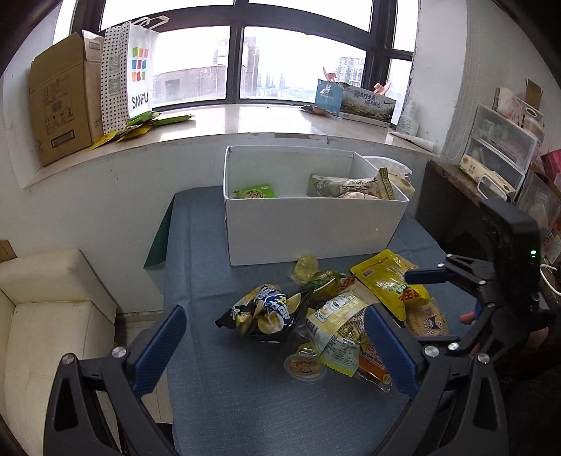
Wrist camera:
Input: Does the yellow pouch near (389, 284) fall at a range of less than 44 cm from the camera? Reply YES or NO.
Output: YES
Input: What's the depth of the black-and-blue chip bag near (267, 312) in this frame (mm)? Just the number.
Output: 221
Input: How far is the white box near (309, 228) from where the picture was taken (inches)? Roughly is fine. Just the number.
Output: 12
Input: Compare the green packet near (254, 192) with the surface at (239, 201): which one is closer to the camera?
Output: surface at (239, 201)
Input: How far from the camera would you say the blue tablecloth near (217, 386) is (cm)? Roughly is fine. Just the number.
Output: 20
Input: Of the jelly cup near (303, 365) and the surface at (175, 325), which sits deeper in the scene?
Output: jelly cup near (303, 365)
